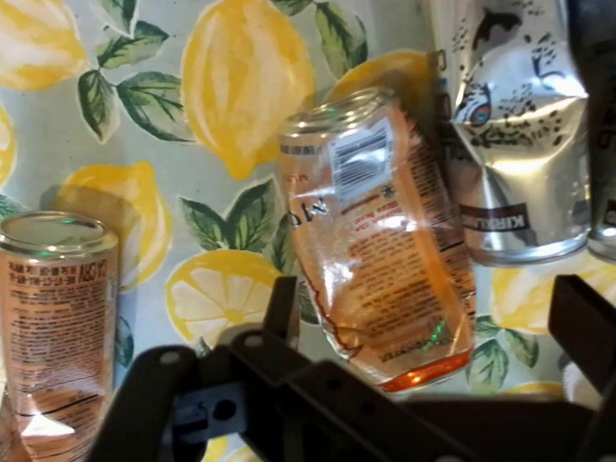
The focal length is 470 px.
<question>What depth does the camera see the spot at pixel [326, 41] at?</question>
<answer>Roughly 9.3 in from the viewpoint.</answer>
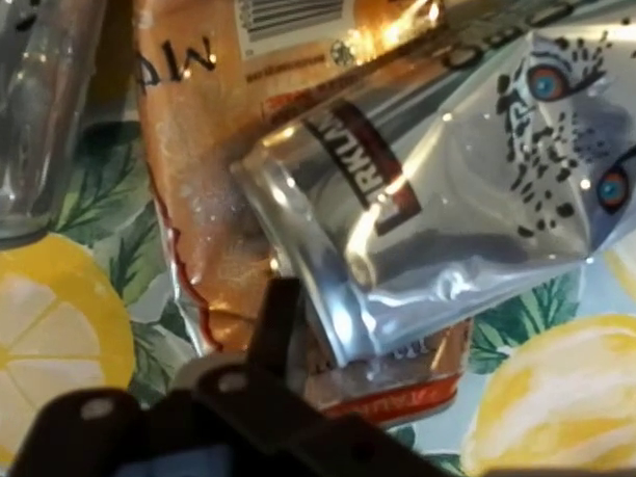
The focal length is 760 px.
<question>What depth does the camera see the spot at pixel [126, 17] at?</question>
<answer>Roughly 8.1 in from the viewpoint.</answer>
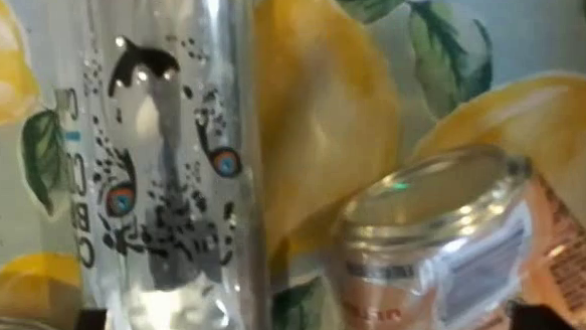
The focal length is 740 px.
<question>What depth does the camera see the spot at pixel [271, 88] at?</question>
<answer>Roughly 9.5 in from the viewpoint.</answer>
